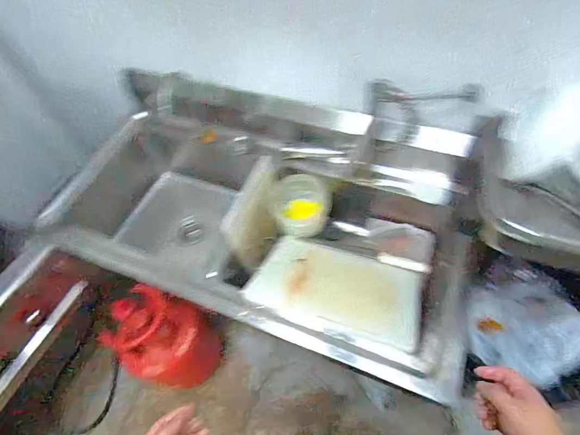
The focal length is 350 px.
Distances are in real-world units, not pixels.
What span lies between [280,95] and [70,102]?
36.37 inches

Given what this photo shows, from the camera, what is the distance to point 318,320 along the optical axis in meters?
0.813

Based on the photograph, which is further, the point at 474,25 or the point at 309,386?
the point at 309,386

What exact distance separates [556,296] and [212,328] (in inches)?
45.71

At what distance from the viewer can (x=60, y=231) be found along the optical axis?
103.7cm

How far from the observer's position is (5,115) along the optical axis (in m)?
1.337

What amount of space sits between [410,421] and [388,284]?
717 millimetres

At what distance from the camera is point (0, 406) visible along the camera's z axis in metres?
0.955

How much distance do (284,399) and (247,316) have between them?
0.760 meters

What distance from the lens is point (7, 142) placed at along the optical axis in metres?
1.379

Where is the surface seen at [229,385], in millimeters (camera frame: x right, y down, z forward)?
(-240, 664, 1367)

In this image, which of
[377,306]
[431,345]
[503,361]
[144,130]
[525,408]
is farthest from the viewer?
[144,130]

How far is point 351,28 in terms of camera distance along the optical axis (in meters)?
1.009

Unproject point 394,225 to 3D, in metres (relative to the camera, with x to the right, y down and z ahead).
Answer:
(0.324, 0.025, 1.066)

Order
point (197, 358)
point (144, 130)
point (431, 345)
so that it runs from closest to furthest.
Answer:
point (431, 345) → point (144, 130) → point (197, 358)

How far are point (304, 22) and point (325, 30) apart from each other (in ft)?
0.263

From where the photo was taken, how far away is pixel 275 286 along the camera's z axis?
845mm

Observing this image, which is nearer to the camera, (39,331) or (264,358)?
(39,331)

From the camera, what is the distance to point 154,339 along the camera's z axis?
1.086 meters

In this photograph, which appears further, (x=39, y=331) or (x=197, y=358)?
(x=197, y=358)

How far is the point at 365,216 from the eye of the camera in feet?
3.681

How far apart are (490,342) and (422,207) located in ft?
1.440

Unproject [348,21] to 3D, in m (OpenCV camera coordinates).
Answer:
(0.175, -0.582, 1.027)
